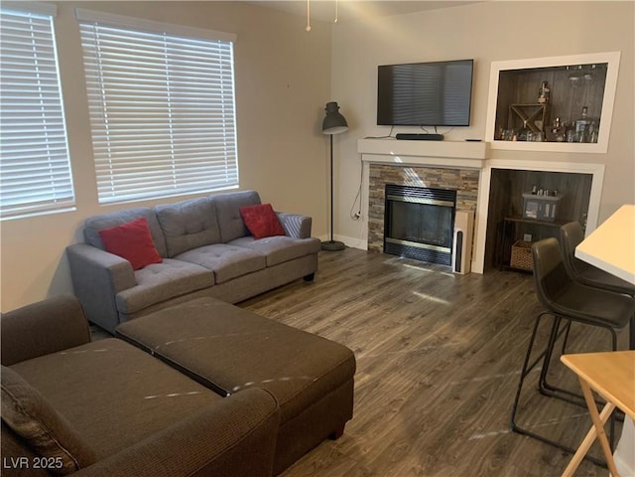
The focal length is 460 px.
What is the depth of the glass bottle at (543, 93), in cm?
447.3
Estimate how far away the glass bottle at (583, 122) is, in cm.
419.9
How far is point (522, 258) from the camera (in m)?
4.79
